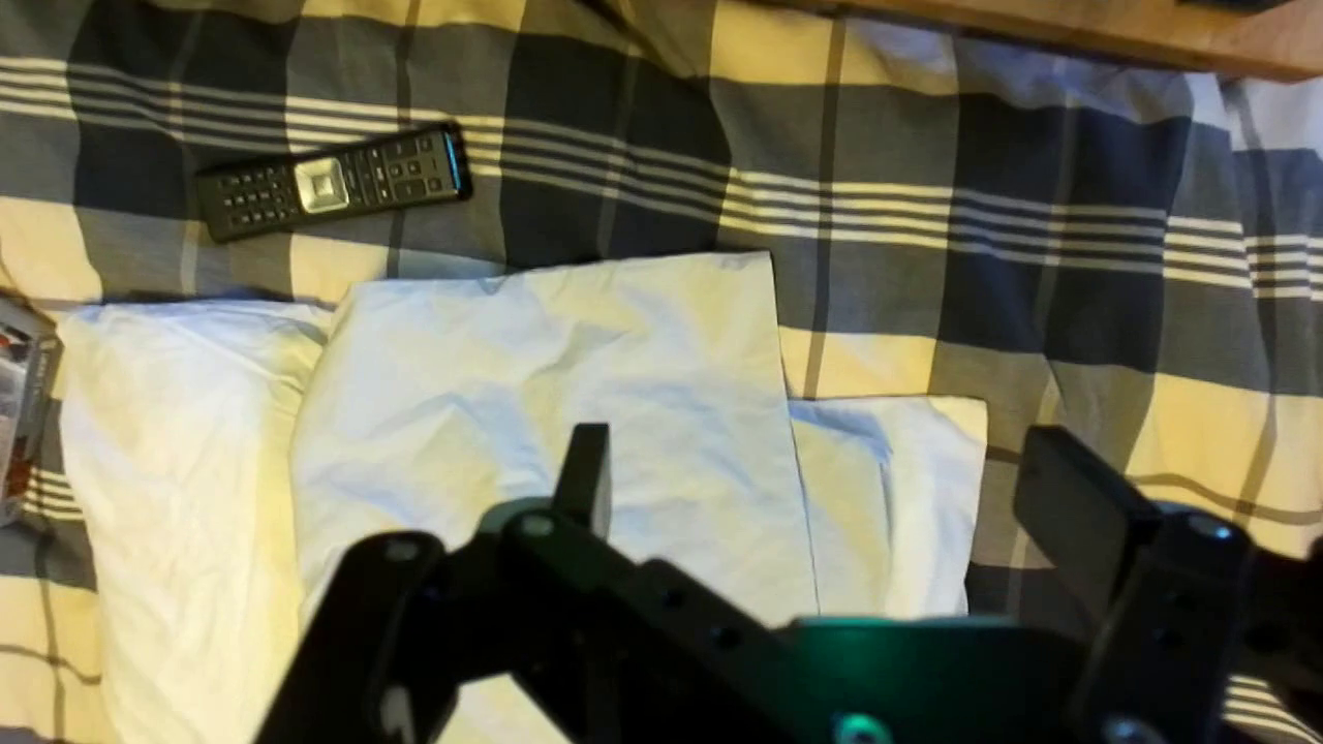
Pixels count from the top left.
Prompt: Is the width of the black remote above 7 cm?
Response: No.

Prompt: Could you estimate how far the black remote is from the camera?
Response: Around 51.5 cm.

Prompt: dist the sheet at (x=1031, y=213) to the black remote at (x=397, y=172)?
Response: Around 41.2 cm.

